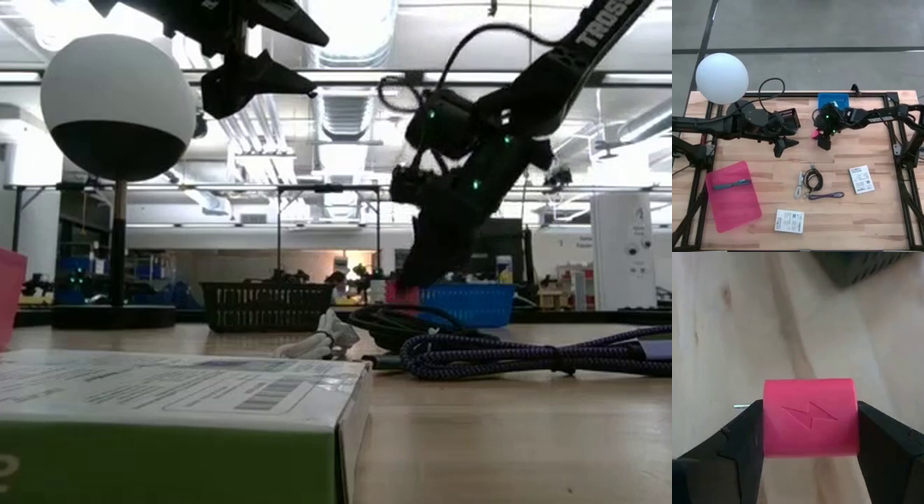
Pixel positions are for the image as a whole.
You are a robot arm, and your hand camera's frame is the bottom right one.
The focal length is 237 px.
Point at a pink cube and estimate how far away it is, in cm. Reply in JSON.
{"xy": [811, 417], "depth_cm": 9.4}
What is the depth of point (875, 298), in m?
0.17
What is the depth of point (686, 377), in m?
0.17
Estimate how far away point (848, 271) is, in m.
0.14
